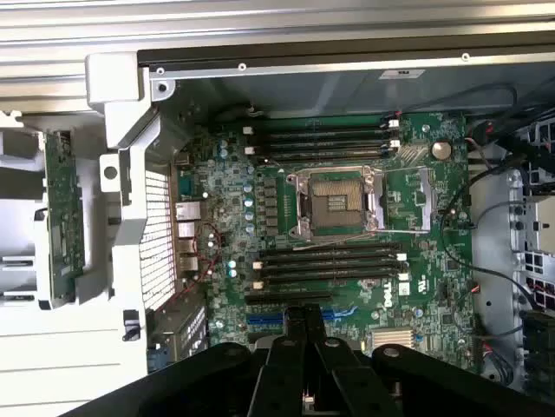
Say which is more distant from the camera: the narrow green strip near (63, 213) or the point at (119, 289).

The narrow green strip near (63, 213) is deeper.

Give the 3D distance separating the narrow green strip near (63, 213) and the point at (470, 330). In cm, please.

42.9 centimetres or so.

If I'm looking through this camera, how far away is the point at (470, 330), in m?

About 0.362 metres from the camera.

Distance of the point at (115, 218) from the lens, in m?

Looks like 0.376 metres.

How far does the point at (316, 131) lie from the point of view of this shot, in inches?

Around 13.9 inches.

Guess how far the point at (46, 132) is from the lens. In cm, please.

I'd say 29.6 centimetres.

